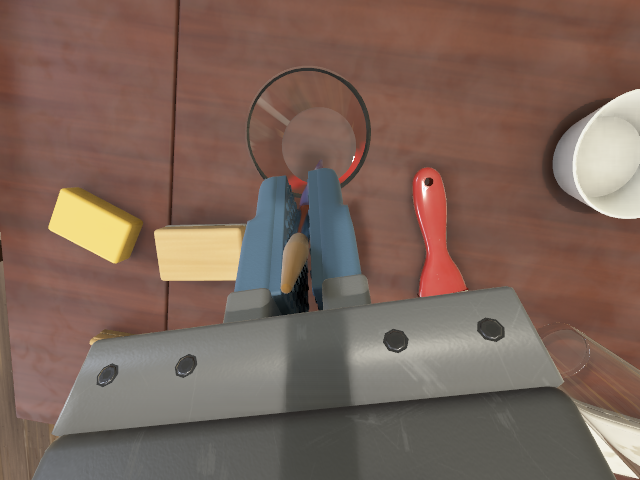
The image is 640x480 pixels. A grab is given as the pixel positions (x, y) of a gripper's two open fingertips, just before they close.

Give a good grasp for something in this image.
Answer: [[91, 252], [112, 194]]

